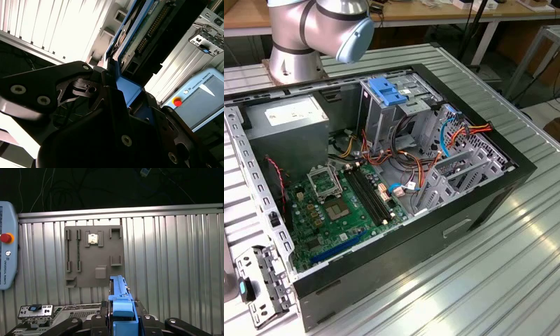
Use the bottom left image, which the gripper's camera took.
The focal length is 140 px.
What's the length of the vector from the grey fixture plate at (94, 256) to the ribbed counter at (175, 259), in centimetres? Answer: about 29cm
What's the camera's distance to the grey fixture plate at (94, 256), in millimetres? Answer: about 487mm
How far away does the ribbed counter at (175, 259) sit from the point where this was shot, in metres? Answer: about 0.50m
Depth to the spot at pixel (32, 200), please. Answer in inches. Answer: about 51in
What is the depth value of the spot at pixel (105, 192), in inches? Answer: about 52in
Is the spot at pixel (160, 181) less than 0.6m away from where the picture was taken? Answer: no
